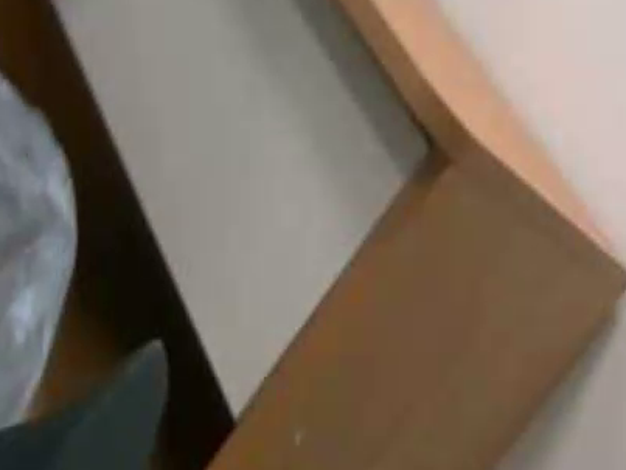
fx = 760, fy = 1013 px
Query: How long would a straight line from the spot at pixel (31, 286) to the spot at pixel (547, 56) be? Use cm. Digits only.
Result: 51.1
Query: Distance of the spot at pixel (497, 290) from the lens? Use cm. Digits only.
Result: 45.3
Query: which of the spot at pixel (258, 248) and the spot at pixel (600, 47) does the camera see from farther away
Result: spot at pixel (600, 47)
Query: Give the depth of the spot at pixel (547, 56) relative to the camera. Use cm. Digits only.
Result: 67.7
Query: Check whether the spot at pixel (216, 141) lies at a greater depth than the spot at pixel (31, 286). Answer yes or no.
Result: Yes
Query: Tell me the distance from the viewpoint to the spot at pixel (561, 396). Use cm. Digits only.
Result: 62.9
